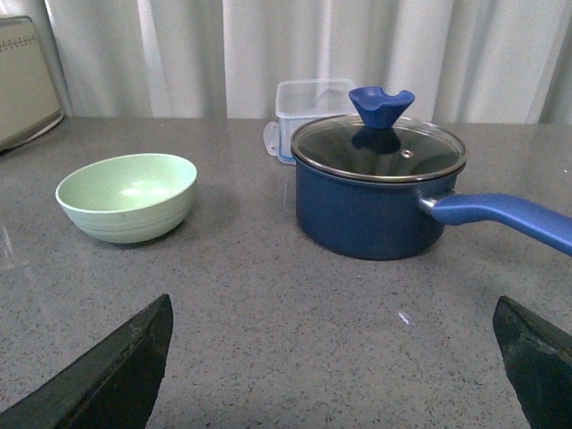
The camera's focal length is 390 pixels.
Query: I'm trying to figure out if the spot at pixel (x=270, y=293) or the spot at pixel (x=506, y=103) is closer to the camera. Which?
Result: The spot at pixel (x=270, y=293).
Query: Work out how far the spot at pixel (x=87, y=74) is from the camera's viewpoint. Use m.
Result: 0.720 m.
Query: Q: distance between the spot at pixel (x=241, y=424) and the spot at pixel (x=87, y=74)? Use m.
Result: 0.708 m.
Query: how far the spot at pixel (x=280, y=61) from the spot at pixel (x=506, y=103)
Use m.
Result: 0.420 m.
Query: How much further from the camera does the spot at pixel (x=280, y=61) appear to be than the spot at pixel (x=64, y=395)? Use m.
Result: 0.638 m.
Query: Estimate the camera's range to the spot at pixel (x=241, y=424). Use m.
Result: 0.227 m.
